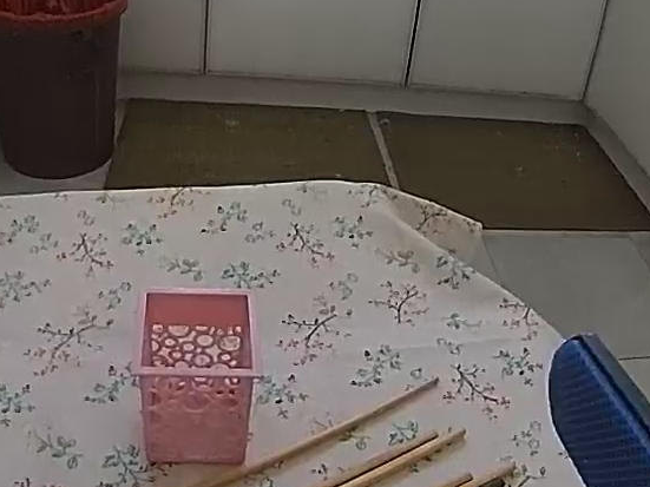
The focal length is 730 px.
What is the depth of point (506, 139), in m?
1.44
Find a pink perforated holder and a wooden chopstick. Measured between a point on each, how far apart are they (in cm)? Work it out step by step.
Pink perforated holder: pixel (210, 402), depth ~ 42.5 cm
Wooden chopstick: pixel (321, 440), depth ~ 47.9 cm
Offset in the image plane ~ 8.8 cm
Depth offset = 47.9 - 42.5 = 5.4 cm
Straight-line distance = sqrt(offset in the image plane**2 + depth offset**2) = sqrt(8.8**2 + 5.4**2) = 10.3 cm
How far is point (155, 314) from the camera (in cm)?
46.8
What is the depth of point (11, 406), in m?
0.48
